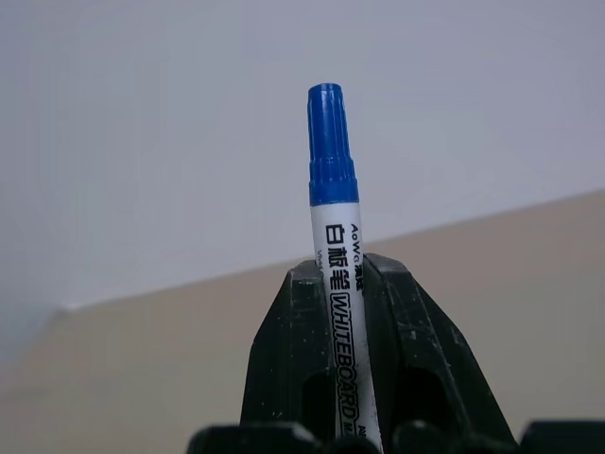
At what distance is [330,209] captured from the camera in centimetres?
9.1

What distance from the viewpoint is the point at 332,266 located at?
0.299ft

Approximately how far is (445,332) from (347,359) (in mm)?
32

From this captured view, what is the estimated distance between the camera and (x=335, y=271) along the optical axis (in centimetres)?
9.1

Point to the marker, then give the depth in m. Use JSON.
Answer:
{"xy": [336, 237], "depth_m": 0.091}

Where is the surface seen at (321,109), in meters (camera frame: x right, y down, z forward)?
(0.005, -0.030, 0.094)

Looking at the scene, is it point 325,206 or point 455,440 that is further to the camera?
point 325,206

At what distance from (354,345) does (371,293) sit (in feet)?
0.050

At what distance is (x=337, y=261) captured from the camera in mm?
91

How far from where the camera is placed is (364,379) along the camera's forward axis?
8.9cm

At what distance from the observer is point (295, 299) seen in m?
0.074

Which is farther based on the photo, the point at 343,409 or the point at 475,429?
the point at 343,409

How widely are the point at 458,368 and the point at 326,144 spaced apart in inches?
2.27

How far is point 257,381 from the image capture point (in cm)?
6.1

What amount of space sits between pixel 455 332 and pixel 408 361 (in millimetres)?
12

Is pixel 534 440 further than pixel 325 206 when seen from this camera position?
No

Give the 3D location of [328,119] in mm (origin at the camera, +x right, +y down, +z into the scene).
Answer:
(6, -27, 93)

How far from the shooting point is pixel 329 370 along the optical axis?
0.200ft
